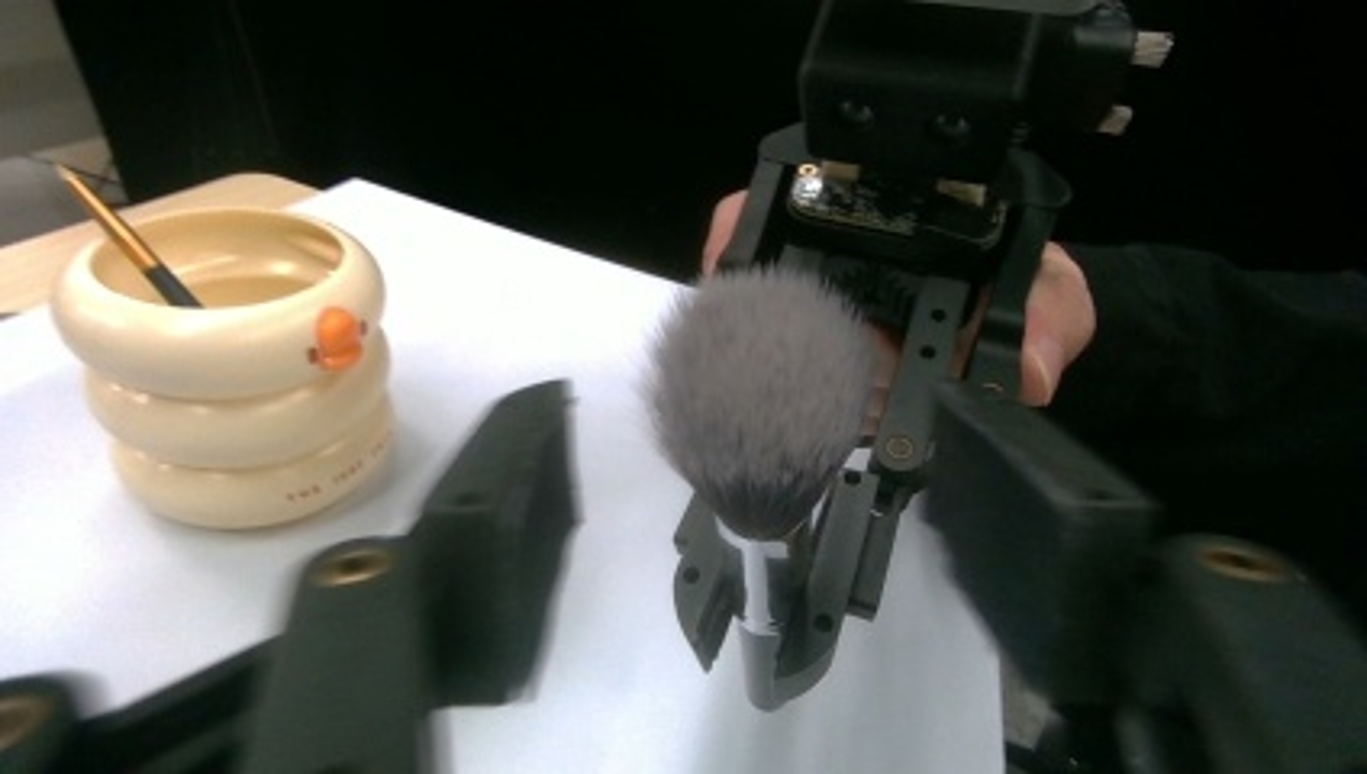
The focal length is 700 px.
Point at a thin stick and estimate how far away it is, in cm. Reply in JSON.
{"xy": [120, 233], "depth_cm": 24.2}
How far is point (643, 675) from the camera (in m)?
0.256
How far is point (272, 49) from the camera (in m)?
1.174
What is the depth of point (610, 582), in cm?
28.5
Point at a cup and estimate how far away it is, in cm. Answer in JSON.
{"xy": [233, 382], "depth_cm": 22.7}
